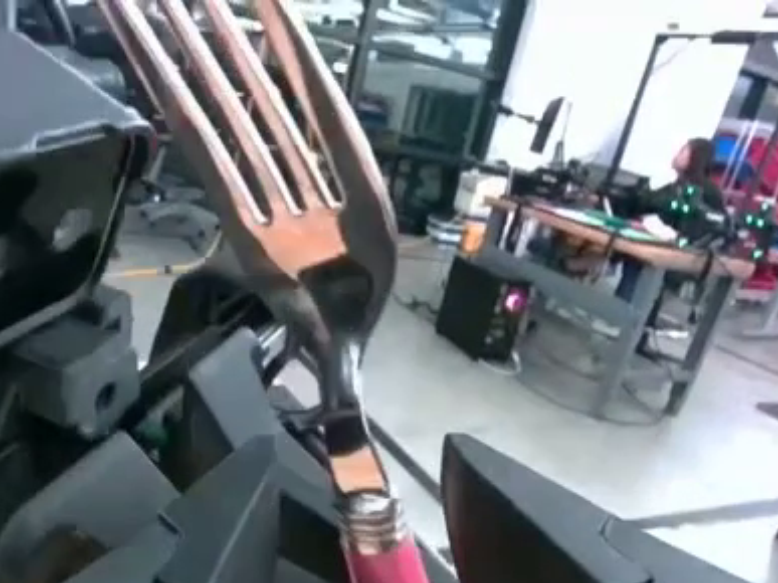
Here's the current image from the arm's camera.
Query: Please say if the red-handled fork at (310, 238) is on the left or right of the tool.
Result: Easy: left.
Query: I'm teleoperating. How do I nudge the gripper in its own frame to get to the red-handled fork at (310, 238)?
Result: Shift 1.1 cm left, 3.6 cm up and 1.2 cm forward.
